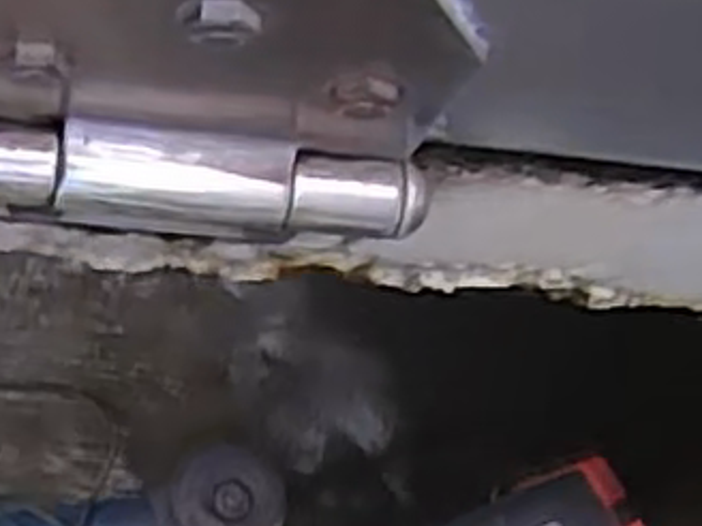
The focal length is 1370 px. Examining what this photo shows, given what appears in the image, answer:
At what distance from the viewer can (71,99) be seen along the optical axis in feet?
0.922

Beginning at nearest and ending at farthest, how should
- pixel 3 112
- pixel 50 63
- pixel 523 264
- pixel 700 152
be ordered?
pixel 50 63 < pixel 3 112 < pixel 700 152 < pixel 523 264

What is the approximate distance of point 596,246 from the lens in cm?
36.7

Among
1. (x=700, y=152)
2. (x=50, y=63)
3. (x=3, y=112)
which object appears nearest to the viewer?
(x=50, y=63)

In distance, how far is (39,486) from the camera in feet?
4.093

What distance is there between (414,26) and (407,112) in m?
0.037

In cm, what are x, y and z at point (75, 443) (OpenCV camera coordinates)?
(-25.8, 17.0, 126.9)

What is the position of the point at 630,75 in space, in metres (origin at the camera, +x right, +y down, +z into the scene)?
(0.053, -0.036, 0.270)

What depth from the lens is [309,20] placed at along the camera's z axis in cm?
24.2

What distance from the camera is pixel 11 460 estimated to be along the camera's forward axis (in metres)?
1.248

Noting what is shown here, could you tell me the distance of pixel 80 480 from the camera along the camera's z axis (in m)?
1.257

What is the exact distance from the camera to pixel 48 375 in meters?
1.285

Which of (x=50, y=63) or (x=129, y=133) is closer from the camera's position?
(x=50, y=63)

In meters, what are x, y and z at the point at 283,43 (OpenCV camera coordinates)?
(-0.012, -0.040, 0.250)

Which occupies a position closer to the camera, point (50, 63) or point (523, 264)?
point (50, 63)

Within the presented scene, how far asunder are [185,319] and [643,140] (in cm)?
102.1

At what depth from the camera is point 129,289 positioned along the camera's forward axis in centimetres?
129.1

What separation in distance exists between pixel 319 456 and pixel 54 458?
25.6cm

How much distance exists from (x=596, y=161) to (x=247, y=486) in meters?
0.912

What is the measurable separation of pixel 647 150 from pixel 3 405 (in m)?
1.046

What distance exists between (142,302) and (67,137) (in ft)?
3.367

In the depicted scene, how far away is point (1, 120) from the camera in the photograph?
0.925 ft

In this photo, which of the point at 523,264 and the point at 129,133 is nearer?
the point at 129,133
